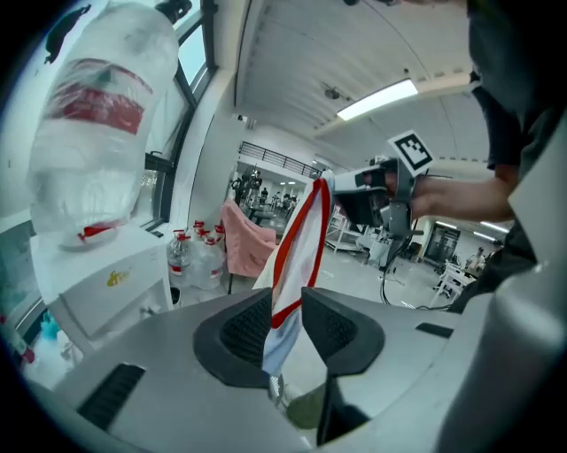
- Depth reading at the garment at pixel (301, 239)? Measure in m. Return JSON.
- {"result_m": 0.16}
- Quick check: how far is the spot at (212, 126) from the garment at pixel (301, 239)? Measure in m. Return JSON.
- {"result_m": 1.87}
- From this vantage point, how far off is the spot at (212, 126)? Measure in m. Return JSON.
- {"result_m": 1.27}
